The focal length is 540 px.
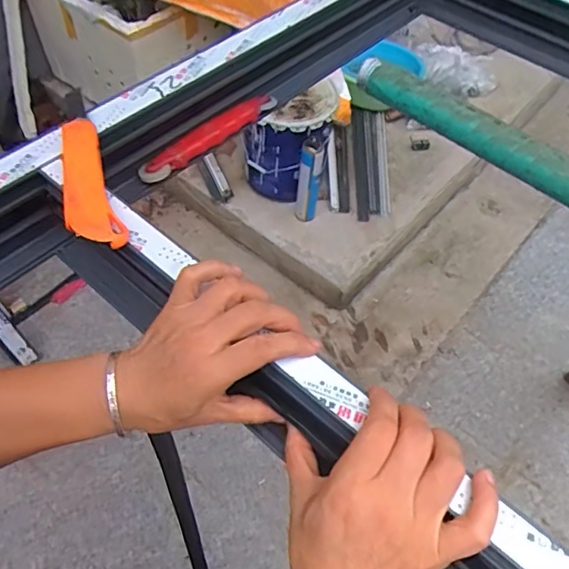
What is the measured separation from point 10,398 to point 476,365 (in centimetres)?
152.0

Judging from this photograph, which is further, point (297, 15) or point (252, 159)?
point (252, 159)

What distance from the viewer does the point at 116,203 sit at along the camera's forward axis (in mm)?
458

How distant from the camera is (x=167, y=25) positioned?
1.679 m

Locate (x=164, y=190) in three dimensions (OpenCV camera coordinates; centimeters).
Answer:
(-41.1, -32.3, 186.6)

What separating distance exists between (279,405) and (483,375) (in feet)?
4.676

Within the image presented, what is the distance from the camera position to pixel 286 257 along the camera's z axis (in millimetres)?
1738

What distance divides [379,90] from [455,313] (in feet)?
3.817

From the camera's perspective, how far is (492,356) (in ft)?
5.556

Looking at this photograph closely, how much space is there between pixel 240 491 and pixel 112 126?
1146 millimetres

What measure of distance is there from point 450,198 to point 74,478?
156.0 cm

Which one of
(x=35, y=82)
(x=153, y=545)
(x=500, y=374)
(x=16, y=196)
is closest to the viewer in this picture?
(x=16, y=196)

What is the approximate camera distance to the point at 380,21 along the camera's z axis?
0.768 metres

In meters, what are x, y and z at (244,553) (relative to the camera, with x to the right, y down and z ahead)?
(-0.099, 0.669, 1.354)

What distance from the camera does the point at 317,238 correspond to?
5.823ft

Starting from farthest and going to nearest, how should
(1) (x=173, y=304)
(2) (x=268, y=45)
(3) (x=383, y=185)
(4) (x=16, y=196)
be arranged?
(3) (x=383, y=185)
(2) (x=268, y=45)
(4) (x=16, y=196)
(1) (x=173, y=304)

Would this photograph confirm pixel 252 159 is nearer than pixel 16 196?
No

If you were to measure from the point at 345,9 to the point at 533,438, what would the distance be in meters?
1.333

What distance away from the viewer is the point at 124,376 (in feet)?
1.271

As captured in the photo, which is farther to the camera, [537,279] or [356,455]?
[537,279]

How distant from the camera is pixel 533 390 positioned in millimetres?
1638

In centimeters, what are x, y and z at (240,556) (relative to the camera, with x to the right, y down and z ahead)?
(-10.8, 67.5, 135.1)

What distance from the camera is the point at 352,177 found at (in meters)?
1.887
